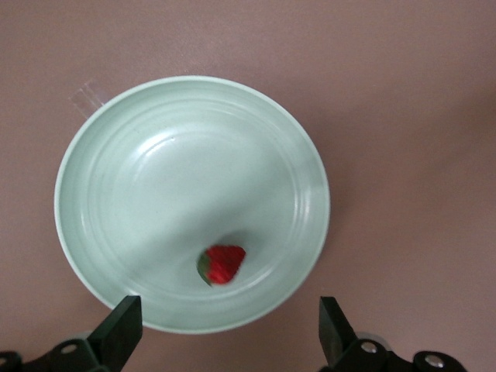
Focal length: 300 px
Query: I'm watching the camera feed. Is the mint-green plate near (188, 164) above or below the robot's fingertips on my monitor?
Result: Above
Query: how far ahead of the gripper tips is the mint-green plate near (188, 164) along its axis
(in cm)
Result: 7.3 centimetres
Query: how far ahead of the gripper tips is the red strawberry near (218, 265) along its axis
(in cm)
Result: 6.1 centimetres
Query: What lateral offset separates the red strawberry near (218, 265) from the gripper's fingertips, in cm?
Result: 1.4 centimetres left
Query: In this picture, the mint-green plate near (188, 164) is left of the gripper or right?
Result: Left
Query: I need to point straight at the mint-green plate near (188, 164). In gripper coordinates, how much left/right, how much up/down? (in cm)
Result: 3.7 centimetres left / 7.5 centimetres up
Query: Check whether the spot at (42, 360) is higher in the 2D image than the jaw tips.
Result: No
